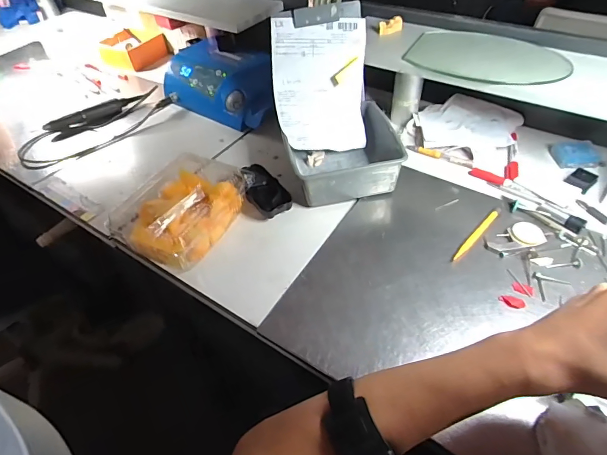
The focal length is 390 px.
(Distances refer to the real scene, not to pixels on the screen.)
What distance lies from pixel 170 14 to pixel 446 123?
60.6 cm

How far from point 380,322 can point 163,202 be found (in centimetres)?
33.9

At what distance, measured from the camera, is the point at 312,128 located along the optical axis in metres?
0.630

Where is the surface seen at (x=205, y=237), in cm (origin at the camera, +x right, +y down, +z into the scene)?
(-13.2, 1.4, 52.1)

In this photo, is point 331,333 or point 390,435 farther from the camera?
point 331,333

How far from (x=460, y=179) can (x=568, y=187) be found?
0.150m

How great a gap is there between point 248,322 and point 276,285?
61 mm

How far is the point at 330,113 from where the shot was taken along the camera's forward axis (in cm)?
63.1

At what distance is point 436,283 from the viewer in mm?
470

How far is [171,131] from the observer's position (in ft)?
2.378

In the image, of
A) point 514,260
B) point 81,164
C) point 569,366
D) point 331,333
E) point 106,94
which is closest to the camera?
point 569,366

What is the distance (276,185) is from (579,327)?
0.406 meters

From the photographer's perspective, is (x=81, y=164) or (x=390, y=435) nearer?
(x=390, y=435)

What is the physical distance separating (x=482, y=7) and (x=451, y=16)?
952mm

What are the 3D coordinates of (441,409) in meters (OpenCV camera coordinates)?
(0.097, 0.128, 0.272)

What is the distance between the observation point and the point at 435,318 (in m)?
0.438

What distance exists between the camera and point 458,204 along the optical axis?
55.9 cm

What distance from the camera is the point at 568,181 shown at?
0.576m

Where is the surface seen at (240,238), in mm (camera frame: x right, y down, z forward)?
(-89, 16, 547)

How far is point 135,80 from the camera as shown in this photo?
91.0 centimetres

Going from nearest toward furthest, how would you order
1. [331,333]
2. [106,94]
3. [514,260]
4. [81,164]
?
[331,333], [514,260], [81,164], [106,94]

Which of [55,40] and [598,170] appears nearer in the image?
[598,170]

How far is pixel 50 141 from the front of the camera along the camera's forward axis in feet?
2.411
